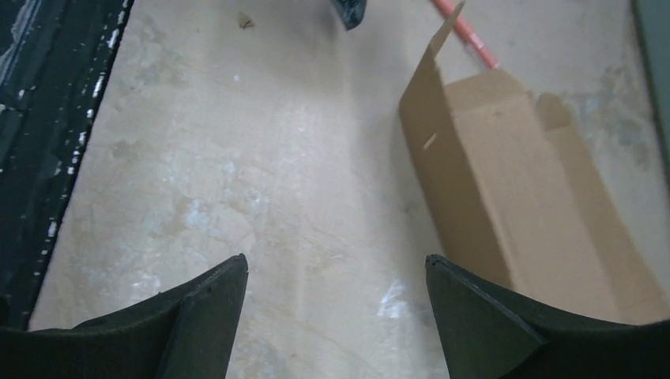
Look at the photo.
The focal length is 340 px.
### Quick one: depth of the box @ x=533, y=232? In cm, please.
19.7

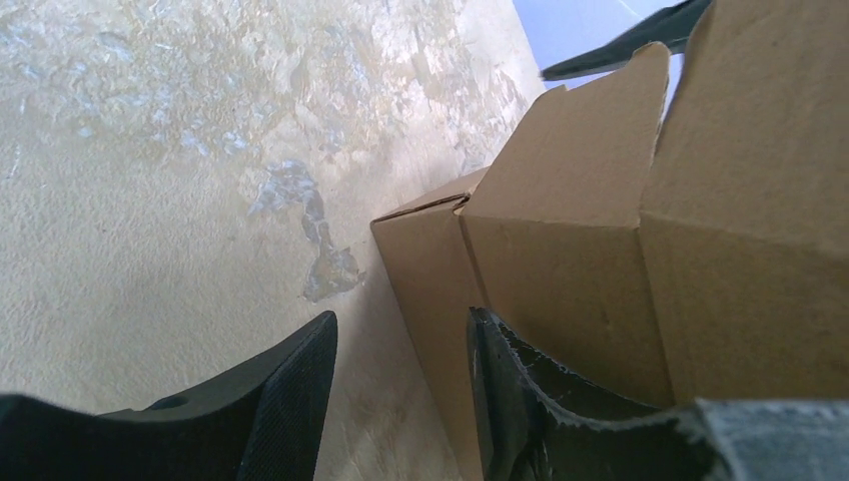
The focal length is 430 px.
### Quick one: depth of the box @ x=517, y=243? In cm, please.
12.8

